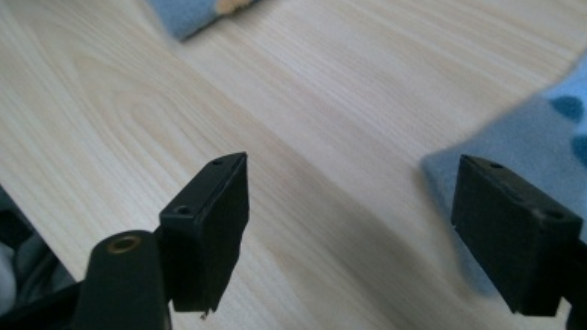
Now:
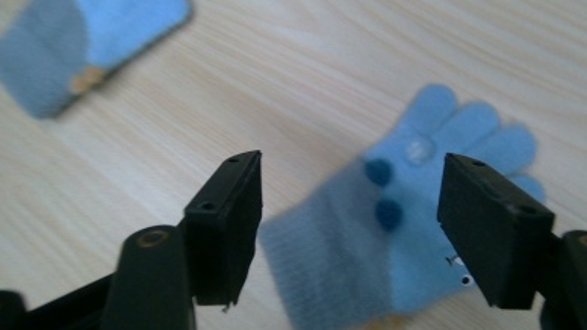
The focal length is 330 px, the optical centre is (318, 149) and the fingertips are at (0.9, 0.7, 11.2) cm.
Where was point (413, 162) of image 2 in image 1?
out of view
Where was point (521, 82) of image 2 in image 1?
out of view
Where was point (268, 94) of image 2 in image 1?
[422, 34]
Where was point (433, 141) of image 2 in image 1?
out of view
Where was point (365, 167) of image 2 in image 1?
[549, 103]
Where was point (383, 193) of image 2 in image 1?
[577, 129]
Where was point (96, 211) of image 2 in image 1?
[220, 136]
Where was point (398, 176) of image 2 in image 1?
out of view
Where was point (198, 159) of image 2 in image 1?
[342, 91]
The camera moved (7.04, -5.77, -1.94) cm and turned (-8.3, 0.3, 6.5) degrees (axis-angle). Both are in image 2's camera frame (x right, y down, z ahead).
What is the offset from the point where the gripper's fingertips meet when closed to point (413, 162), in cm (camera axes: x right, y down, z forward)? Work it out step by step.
Same point in image 1: out of view, so can't triangulate
Depth: about 14.9 cm
Right of the camera = (x - centre x) * depth / focal length = (413 - 318) * 14.9 / 330 = 4.3 cm
Down from the camera = (y - centre y) * depth / focal length = (162 - 149) * 14.9 / 330 = 0.6 cm
Offset = (right, down, depth) - fingertips = (4.3, 0.6, 14.9) - (0.9, 0.7, 11.2) = (3.4, -0.1, 3.7) cm
Between the fingers? no
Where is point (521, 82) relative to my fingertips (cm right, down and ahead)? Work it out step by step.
Same point in image 1: out of view, so can't triangulate
Depth: about 15.9 cm
Right of the camera = (x - centre x) * depth / focal length = (521 - 318) * 15.9 / 330 = 9.8 cm
Down from the camera = (y - centre y) * depth / focal length = (82 - 149) * 15.9 / 330 = -3.2 cm
Offset = (right, down, depth) - fingertips = (9.8, -3.2, 15.9) - (0.9, 0.7, 11.2) = (8.9, -3.9, 4.7) cm
Between the fingers? no
